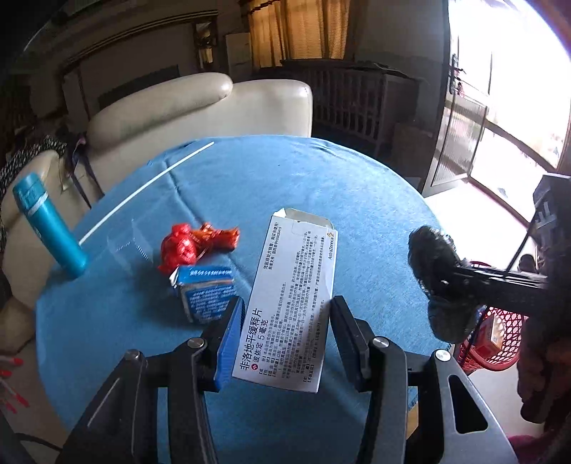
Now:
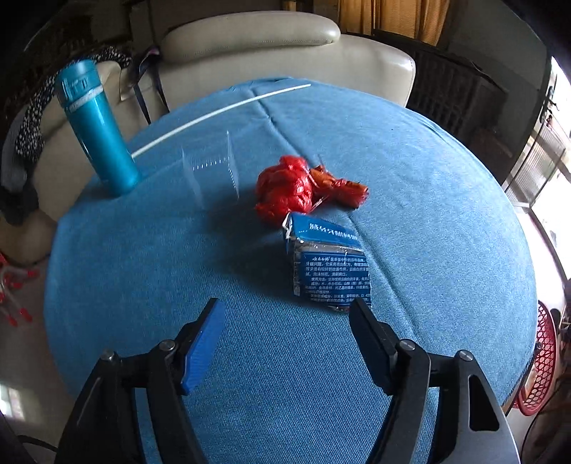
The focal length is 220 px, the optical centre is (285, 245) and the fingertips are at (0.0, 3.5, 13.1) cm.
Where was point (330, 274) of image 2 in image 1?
[207, 302]
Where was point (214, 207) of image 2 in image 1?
[138, 272]
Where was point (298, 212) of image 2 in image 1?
[184, 265]
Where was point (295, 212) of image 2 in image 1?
[182, 265]
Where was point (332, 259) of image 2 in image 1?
[207, 292]
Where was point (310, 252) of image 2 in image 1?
[190, 290]
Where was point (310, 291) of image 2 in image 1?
[197, 317]
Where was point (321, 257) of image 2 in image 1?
[198, 292]
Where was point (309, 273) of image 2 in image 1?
[193, 305]
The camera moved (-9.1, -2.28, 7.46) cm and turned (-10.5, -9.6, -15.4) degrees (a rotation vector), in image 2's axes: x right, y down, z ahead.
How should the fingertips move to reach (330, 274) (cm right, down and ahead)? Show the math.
Same point in image 1: (207, 302)
Lens distortion: too large to triangulate
Depth by eye ~ 17.0 cm
Right of the camera = (x - centre x) * depth / focal length = (330 - 285) * 17.0 / 220 = 3.5 cm
Down from the camera = (y - centre y) * depth / focal length = (274 - 245) * 17.0 / 220 = 2.2 cm
Offset = (right, down, depth) - fingertips = (3.5, 2.2, 17.0) - (0.0, 3.5, 13.1) = (3.5, -1.3, 3.9) cm
Between the fingers? no
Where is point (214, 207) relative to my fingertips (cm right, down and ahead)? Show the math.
Same point in image 1: (138, 272)
Lens distortion: too large to triangulate
Depth by eye ~ 23.9 cm
Right of the camera ~ -8.1 cm
Down from the camera ~ -4.3 cm
Offset = (right, down, depth) - fingertips = (-8.1, -4.3, 23.9) - (0.0, 3.5, 13.1) = (-8.1, -7.8, 10.8) cm
Between the fingers? no
